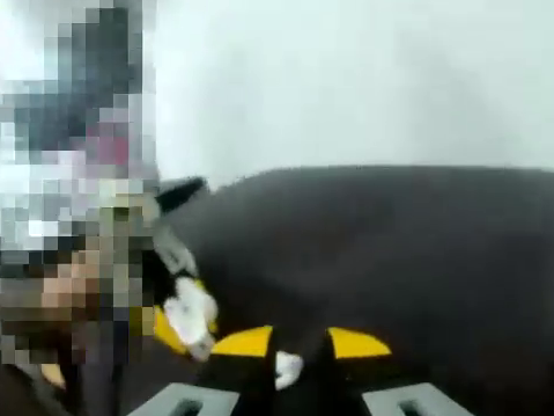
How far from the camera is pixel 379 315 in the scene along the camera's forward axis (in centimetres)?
14.9

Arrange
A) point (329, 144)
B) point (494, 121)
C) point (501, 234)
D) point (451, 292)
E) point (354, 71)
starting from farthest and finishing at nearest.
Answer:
point (329, 144), point (354, 71), point (494, 121), point (501, 234), point (451, 292)

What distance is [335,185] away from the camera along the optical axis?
0.485 m

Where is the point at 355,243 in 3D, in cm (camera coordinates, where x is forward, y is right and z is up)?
(25.3, 8.5, -3.9)

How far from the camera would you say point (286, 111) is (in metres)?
0.718

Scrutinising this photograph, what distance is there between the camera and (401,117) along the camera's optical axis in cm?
47.4

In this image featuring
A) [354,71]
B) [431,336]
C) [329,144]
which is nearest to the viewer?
[431,336]

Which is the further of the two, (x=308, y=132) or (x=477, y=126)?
(x=308, y=132)

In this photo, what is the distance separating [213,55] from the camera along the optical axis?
0.826 meters

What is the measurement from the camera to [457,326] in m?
0.111

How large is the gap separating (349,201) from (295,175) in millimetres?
322

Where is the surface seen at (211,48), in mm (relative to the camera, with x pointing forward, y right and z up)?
(815, -282, 646)

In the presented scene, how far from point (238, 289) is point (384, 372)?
187 mm

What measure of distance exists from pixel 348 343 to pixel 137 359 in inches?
7.44

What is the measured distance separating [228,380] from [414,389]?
5.8 centimetres

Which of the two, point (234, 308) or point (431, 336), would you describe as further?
point (234, 308)

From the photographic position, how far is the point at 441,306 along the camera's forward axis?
132mm

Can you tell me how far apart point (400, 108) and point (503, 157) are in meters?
0.255

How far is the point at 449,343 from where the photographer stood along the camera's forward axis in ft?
0.338

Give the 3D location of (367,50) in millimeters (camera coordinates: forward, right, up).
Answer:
(449, 196, 365)

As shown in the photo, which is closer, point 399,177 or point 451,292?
point 451,292

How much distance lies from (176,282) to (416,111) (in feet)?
1.758

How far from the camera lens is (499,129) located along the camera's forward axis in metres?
0.312
